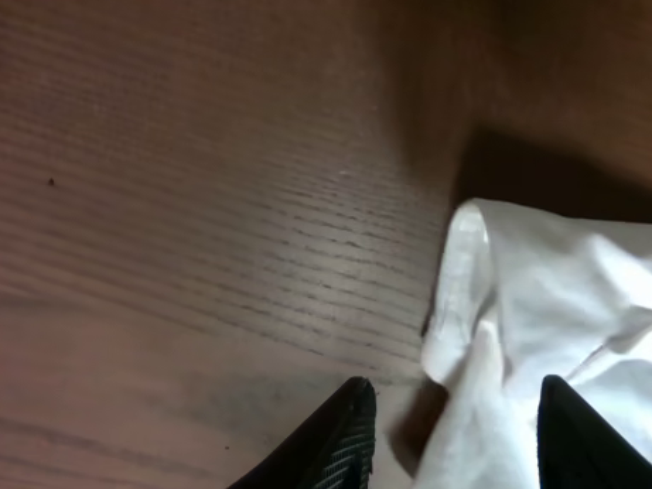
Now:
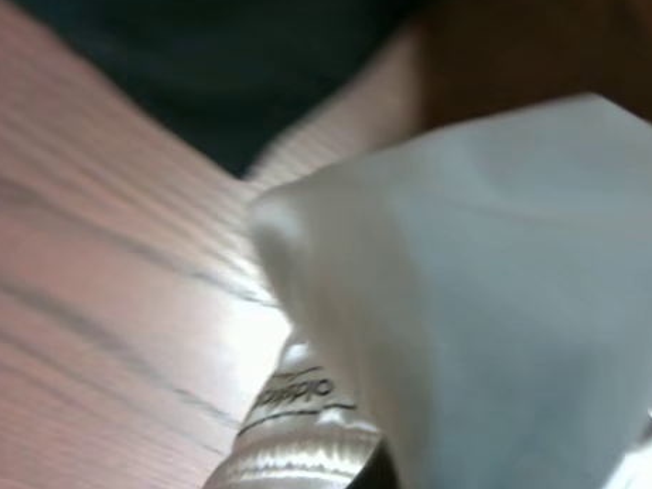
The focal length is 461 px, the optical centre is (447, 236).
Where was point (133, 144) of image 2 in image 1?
out of view
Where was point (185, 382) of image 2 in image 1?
[1, 409]
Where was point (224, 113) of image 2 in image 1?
out of view
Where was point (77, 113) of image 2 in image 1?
out of view
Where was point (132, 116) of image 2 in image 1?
out of view
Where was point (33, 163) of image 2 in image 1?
out of view
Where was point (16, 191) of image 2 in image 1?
out of view
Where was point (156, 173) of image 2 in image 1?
out of view
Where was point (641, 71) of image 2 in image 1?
out of view
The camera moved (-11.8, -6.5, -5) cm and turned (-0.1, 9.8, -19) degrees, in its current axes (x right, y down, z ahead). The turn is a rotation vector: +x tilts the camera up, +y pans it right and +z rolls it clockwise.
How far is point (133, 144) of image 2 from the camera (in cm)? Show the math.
Same point in image 1: out of view, so can't triangulate
Depth by eye ≈ 17.7 cm
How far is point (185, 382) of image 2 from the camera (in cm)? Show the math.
Same point in image 1: (1, 409)
Lens distortion: small
Without the rotation = (1, 409) rotated by (0.1, -9.8, 19) degrees = (-227, 243)
Shift in x = -227 − 185 = -412 px
Pixels from centre = -227 − 447 = -674 px
Depth = (focal length × move right − pixels from centre × move ahead) / shift = (461 × (-11.8) − (-674) × (-5)) / (-412) = (-5439.8 − 3370) / (-412) = -8809.8 / (-412) = 21.4 cm
